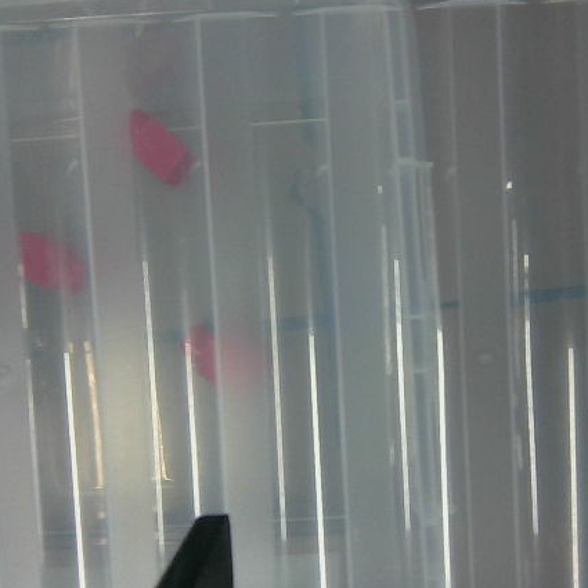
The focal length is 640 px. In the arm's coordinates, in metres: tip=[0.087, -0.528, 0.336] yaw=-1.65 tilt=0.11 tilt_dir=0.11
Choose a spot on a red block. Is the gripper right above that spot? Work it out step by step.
Red block: pixel (159, 150)
Where the gripper would land: (409, 416)
Error right in the picture ≈ -0.119 m
Error up in the picture ≈ 0.133 m
Picture right, in the arm's axes = (cos(yaw), sin(yaw)) = (cos(-1.65), sin(-1.65)) = (-0.079, -0.997)
Picture up, in the arm's axes = (-sin(yaw), cos(yaw)) = (0.997, -0.079)
Move = error right × picture right + error up × picture up = -0.119 × (-0.079, -0.997) + 0.133 × (0.997, -0.079) = (0.142, 0.108) m
Goal = tip + move = (0.087, -0.528) + (0.142, 0.108) = (0.229, -0.420) m
Distance to move = √(0.142² + 0.108²) = 0.178 m
Lined up (within 0.02 m)? 0.178 ≥ 0.02, so no
